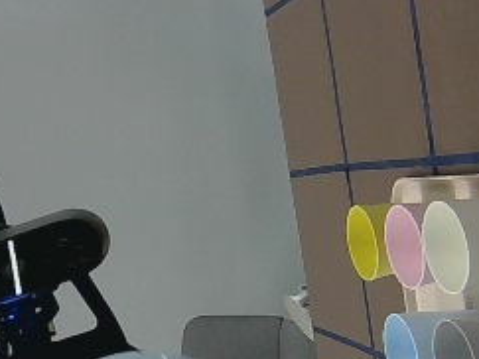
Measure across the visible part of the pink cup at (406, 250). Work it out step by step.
Physical size: about 7.8 cm
Edge pixels: (403, 203), (410, 288)
Apparent size = sqrt((410 - 403)^2 + (288 - 203)^2) = 85 px
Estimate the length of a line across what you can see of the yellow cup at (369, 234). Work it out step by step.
Physical size: about 7.4 cm
Edge pixels: (369, 206), (369, 279)
Apparent size = 279 - 206 = 73 px
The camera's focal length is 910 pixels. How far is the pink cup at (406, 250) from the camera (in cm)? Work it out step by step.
Distance = focal length * physical size / apparent size = 910 * 7.8 / 85 = 83.5 cm
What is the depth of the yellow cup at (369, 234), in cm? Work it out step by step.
Distance = focal length * physical size / apparent size = 910 * 7.4 / 73 = 92.2 cm
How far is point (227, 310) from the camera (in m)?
1.976
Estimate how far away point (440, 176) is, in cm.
89.5
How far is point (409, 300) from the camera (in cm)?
101.0
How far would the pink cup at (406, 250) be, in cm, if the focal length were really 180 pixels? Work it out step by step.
Distance = focal length * physical size / apparent size = 180 * 7.8 / 85 = 16.5 cm
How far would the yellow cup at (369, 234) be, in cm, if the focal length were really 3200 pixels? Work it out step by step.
Distance = focal length * physical size / apparent size = 3200 * 7.4 / 73 = 324.4 cm
